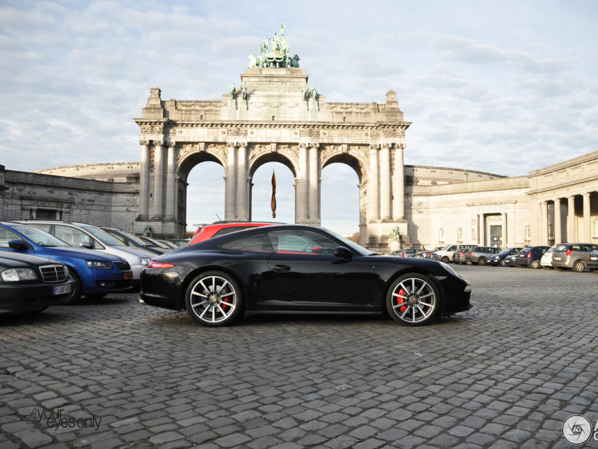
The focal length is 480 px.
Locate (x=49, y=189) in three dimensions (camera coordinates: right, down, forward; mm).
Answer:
(-26109, -3629, 50348)

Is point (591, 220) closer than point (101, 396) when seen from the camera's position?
No

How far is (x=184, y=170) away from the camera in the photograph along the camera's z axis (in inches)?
2023

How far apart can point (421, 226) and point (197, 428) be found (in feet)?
175

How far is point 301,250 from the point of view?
6.66 metres

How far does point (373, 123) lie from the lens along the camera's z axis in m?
48.6

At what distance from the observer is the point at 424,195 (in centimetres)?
5410

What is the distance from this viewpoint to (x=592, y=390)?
3.77 meters

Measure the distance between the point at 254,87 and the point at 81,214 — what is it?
75.6 ft

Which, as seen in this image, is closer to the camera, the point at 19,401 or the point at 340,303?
the point at 19,401

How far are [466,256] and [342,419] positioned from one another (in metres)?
33.5

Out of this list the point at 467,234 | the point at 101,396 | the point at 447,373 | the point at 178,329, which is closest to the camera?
the point at 101,396

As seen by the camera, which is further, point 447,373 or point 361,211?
point 361,211

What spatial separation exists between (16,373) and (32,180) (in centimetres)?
5194

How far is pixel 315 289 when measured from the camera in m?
6.39

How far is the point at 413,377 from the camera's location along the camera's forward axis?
4096 millimetres

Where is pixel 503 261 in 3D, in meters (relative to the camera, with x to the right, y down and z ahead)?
(13.21, 2.40, 30.87)

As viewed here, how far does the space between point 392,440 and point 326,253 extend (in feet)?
12.8

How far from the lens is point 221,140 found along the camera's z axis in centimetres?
4864

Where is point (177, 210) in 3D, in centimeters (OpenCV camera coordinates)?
(-1274, -147, 5033)

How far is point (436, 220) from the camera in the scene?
53.8 m

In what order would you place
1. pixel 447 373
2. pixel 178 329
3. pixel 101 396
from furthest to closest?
1. pixel 178 329
2. pixel 447 373
3. pixel 101 396

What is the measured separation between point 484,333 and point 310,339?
2.28 meters
